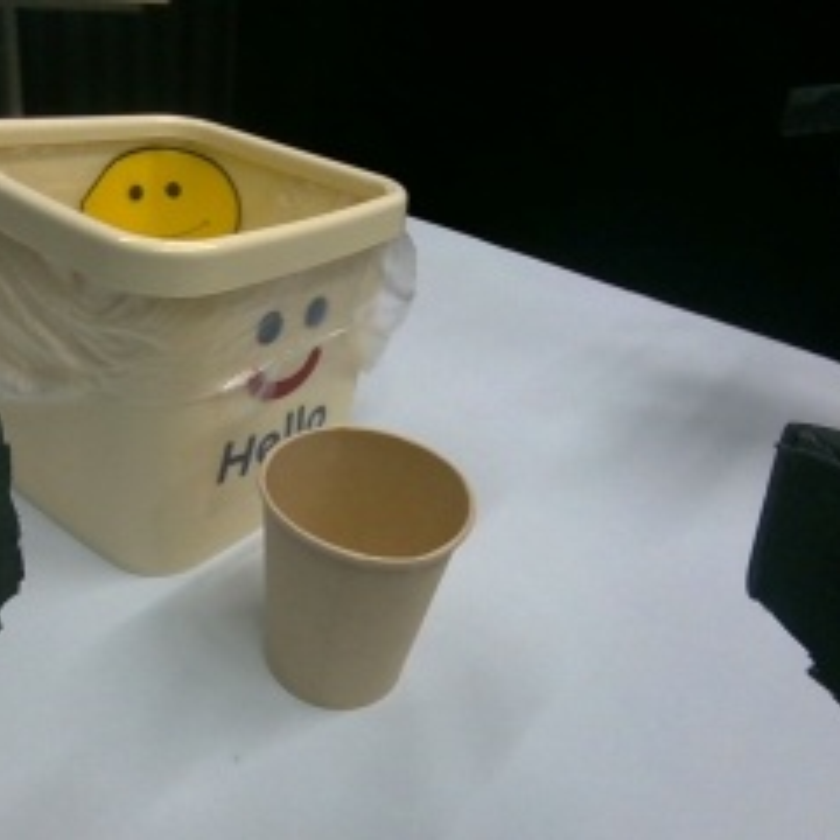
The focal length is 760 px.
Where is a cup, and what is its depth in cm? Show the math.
Pixel: (369, 512)
Edges: (367, 428), (367, 701)
Size in the image = 701 - 428 = 273 px
Actual size: about 9.9 cm
Depth = focal length * actual size / size in the image = 760 * 9.9 / 273 = 27.6 cm
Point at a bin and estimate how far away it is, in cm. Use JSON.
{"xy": [166, 334], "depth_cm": 25.5}
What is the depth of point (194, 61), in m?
1.66
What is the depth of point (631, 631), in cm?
32.8
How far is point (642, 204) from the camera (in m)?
1.00
